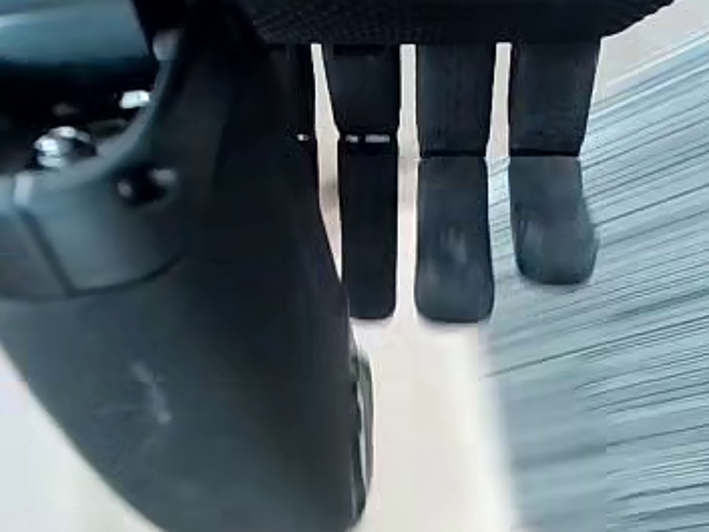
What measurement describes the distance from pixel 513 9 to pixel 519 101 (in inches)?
1.42

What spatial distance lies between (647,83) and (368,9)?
599 millimetres

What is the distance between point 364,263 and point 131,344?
3.85 inches

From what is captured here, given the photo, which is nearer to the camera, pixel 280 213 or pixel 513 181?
pixel 280 213

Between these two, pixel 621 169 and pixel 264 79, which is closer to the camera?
pixel 264 79

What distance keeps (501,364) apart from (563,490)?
13.6 centimetres

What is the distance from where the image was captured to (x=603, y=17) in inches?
3.89

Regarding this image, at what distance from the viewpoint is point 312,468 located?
77 millimetres

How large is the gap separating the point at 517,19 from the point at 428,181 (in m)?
0.057

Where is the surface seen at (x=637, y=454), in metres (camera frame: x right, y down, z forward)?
(0.263, 0.175, 0.550)

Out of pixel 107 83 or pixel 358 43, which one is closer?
pixel 107 83

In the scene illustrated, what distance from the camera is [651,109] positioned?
58.2 cm

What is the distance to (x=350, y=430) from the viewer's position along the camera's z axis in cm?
8.7

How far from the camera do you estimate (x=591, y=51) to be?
12.1 cm

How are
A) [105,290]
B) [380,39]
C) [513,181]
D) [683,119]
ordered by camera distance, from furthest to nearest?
[683,119], [513,181], [380,39], [105,290]

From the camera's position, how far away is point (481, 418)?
62.1 centimetres

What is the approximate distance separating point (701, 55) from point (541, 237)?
1.819ft

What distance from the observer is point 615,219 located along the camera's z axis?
23.23 inches

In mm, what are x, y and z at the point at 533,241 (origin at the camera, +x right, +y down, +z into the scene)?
(42, -6, 138)

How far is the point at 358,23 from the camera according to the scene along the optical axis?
9.7 centimetres

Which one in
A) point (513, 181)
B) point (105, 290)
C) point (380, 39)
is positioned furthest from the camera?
point (513, 181)

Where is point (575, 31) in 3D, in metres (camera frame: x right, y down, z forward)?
(0.040, -0.042, 0.103)

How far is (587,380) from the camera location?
587 millimetres
